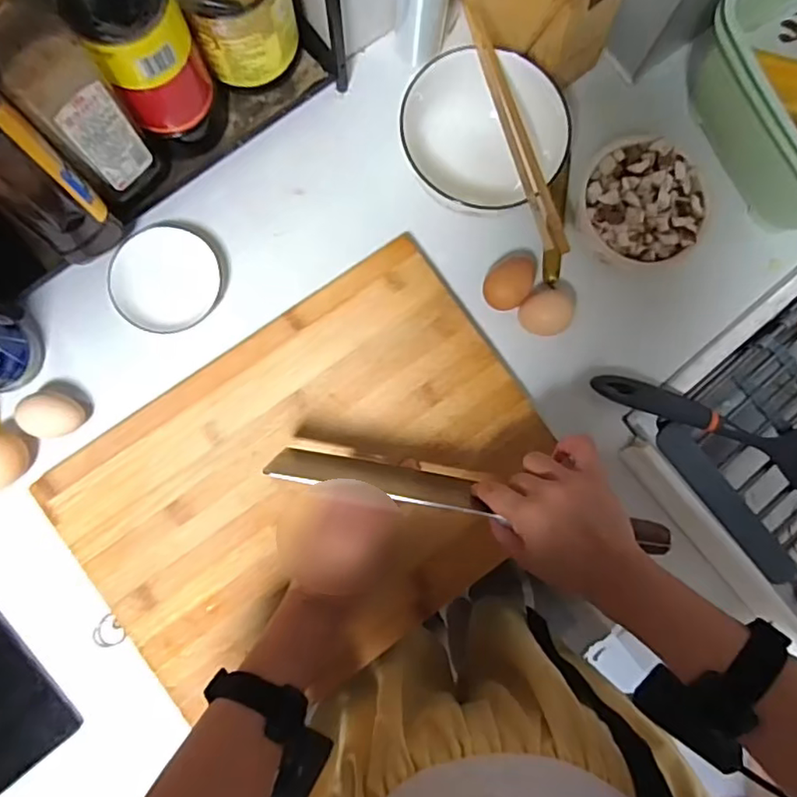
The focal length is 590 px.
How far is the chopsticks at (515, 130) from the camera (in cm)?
52.0
